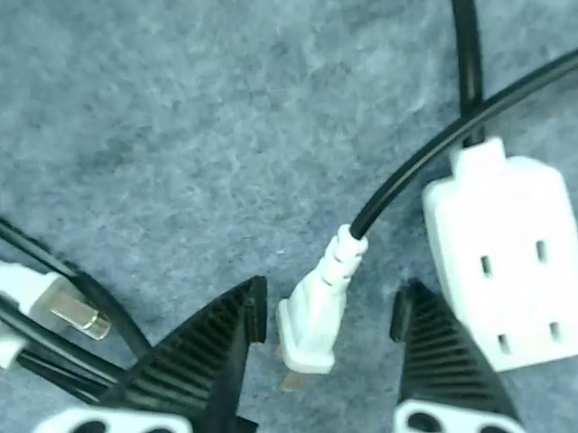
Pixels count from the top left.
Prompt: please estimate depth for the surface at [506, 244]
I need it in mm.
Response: 100

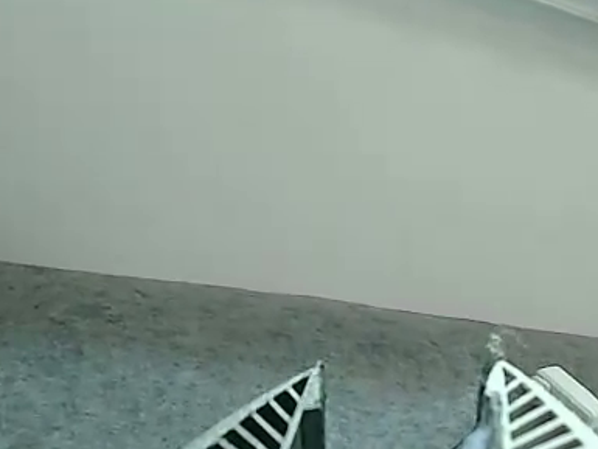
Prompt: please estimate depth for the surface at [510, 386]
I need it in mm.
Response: 115

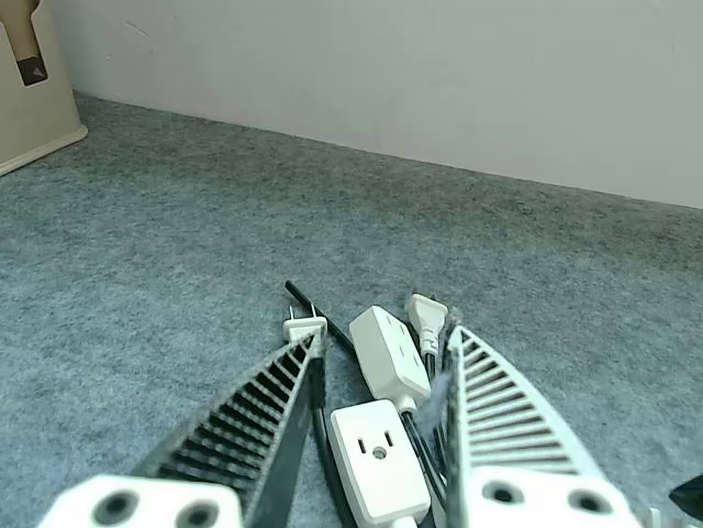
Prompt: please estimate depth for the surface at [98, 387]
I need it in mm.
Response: 227

